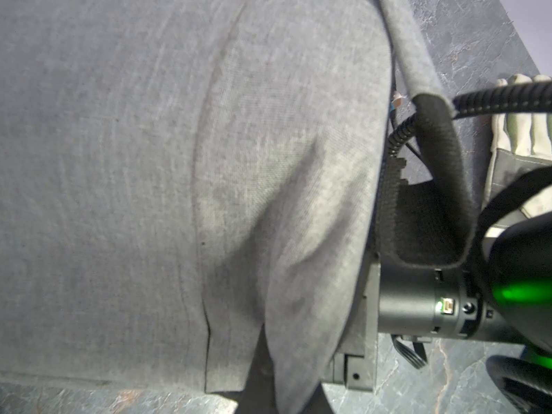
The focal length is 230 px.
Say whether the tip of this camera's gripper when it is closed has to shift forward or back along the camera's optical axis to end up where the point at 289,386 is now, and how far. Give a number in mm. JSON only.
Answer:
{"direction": "back", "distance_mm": 33}

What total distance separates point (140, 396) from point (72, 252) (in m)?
0.145

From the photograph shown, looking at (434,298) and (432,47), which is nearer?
(434,298)

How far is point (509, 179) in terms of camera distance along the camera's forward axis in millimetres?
256

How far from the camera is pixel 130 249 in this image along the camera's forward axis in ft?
0.291

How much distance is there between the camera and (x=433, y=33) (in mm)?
264

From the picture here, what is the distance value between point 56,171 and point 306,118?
93mm

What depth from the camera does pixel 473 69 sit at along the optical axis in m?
0.273

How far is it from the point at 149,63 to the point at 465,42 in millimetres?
358

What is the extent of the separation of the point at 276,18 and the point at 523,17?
419 millimetres

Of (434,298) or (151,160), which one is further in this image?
(434,298)

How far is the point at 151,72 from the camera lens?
8.3 cm

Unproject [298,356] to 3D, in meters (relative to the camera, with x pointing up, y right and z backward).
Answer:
(-0.039, 0.006, -0.065)

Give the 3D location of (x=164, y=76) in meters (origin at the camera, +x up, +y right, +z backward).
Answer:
(0.043, -0.040, -0.082)

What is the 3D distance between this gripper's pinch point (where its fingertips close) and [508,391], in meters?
0.121

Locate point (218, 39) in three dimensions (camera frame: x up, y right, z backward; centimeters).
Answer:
(5.5, -2.0, -8.1)

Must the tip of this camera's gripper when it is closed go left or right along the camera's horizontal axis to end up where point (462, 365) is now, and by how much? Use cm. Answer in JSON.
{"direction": "right", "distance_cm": 19.2}

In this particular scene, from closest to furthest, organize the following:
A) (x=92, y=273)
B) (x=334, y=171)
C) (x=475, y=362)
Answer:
1. (x=334, y=171)
2. (x=92, y=273)
3. (x=475, y=362)

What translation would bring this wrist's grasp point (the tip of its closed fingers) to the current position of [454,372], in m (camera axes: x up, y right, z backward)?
(-0.108, 0.182, -0.142)

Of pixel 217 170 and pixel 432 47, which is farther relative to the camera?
pixel 432 47

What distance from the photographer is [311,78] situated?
74 millimetres

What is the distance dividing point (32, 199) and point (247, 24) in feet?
0.331

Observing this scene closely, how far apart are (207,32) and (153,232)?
72 mm

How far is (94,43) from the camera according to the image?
86mm

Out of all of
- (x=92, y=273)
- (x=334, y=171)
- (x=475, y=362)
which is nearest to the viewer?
(x=334, y=171)

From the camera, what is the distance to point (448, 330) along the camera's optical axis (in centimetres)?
11.3

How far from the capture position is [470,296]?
0.111 metres
